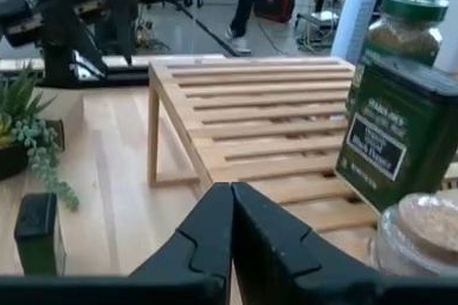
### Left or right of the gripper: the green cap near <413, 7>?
Pretty sure it's right.

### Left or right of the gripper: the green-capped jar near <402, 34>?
Pretty sure it's right.

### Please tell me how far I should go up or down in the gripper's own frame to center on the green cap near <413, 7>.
Move 4.8 cm up.

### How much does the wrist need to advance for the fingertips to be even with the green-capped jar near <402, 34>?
I'd say 19.8 cm.

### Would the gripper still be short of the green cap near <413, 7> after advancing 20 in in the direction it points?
no

